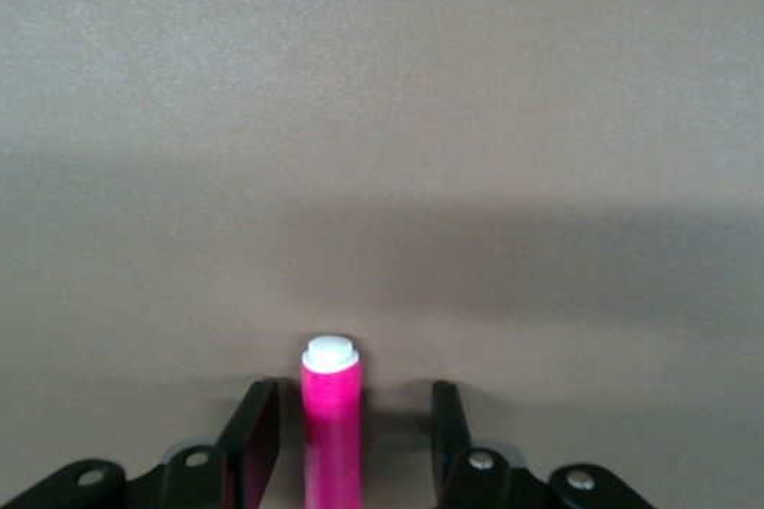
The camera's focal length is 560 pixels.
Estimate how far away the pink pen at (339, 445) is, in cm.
15.6
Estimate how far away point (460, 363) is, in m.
0.15
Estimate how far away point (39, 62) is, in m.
0.15
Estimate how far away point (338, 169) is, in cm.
14.9
